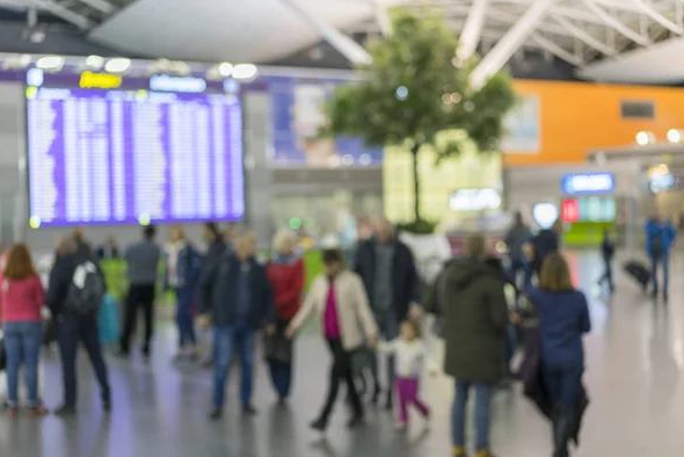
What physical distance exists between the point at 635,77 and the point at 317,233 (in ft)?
56.6

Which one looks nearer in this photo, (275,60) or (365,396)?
(365,396)

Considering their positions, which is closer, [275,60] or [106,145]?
[106,145]

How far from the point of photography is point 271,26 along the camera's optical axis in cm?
3421

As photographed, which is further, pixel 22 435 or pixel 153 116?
pixel 153 116

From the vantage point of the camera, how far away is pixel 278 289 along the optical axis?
9797 mm

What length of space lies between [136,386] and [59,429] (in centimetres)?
220

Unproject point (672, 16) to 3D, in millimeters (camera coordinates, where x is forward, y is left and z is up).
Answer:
(32473, -10174, 6503)

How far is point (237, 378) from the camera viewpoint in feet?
36.8

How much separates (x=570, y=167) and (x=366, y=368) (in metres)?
32.3

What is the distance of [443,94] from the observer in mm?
21765

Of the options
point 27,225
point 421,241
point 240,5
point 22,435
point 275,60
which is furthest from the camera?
point 275,60

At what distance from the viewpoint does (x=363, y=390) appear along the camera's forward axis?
9.98 m

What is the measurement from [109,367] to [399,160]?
30.5m

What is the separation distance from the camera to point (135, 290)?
13701mm

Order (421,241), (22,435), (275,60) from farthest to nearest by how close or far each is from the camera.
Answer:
(275,60) → (421,241) → (22,435)

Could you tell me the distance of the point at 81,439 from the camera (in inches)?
324

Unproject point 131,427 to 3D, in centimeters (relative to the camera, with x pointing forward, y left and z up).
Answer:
(864, 172, -163)

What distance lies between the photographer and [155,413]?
924cm

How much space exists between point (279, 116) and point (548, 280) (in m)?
33.7

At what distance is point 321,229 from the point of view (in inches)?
1572

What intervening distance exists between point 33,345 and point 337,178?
30.8m

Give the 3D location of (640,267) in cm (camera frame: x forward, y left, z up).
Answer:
(2066, -584, -76)
